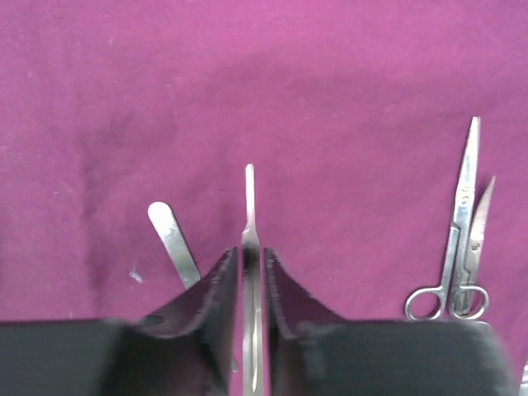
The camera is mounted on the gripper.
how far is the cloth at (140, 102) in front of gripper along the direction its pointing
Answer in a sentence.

The approach depth from the fingertips to the cloth at (140, 102) is about 2.3 inches.

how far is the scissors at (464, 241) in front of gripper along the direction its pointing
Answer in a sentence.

The approach depth from the fingertips to the scissors at (464, 241) is about 1.3 inches.

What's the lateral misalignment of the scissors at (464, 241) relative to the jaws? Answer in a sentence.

The off-center distance of the scissors at (464, 241) from the gripper centerline is 5.2 inches right.

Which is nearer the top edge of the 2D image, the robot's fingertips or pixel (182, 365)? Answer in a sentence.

The robot's fingertips are nearer the top of the 2D image than pixel (182, 365).

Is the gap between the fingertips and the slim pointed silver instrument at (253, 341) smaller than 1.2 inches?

No

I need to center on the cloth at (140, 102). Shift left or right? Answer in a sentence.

To center on the cloth at (140, 102), the arm must translate left.

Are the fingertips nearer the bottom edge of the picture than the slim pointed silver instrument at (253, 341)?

No.

